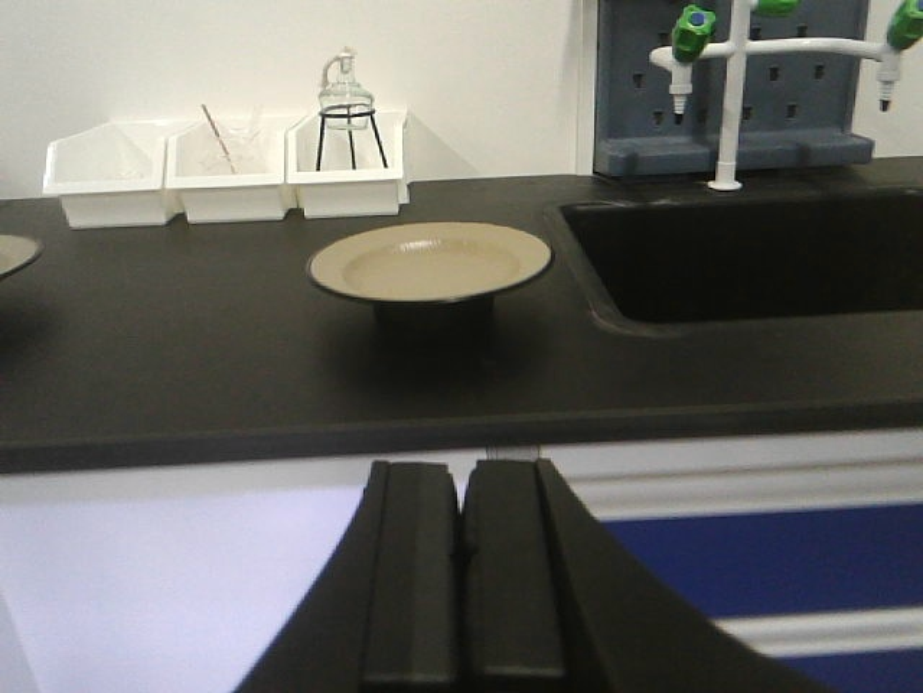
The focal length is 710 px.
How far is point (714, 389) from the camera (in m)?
0.51
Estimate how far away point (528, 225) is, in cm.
91.2
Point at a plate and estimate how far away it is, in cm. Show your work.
Location: (437, 260)
Endpoints: (307, 262), (547, 262)
Size in pixels = 547 - 307 = 240 px
True size ≈ 21.5 cm
Distance from the camera = focal length · true size / size in pixels = 710 · 21.5 / 240 = 63.6 cm
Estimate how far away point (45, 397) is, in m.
0.54
